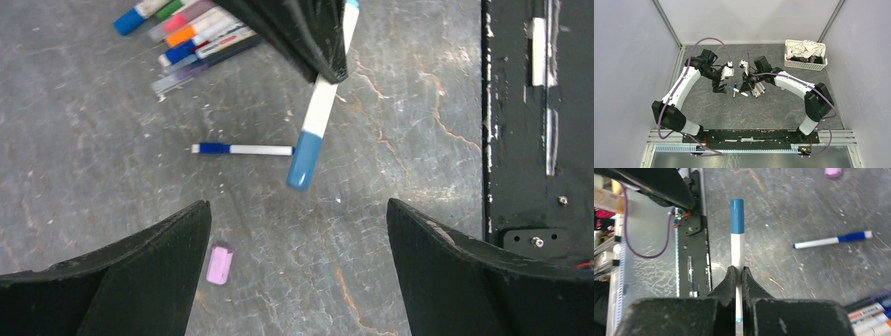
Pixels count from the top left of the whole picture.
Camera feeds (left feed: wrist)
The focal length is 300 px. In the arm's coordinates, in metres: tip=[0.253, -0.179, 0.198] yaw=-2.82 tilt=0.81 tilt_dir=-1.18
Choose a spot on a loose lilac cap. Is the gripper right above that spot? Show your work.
Loose lilac cap: pixel (219, 265)
Spot straight below the gripper: (311, 172)
Error right in the image ≈ -0.101 m
Error up in the image ≈ -0.100 m
Image right, in the arm's axes = (cos(yaw), sin(yaw)) = (cos(-2.82), sin(-2.82)) = (-0.949, -0.316)
Image up, in the arm's axes = (-sin(yaw), cos(yaw)) = (0.316, -0.949)
Move = error right × image right + error up × image up = -0.101 × (-0.949, -0.316) + (-0.100) × (0.316, -0.949) = (0.064, 0.127) m
Target = tip + move = (0.253, -0.179) + (0.064, 0.127) = (0.317, -0.052) m
Distance to move = √(0.064² + 0.127²) = 0.142 m
Lined up (within 0.02 m)? 0.142 ≥ 0.02, so no
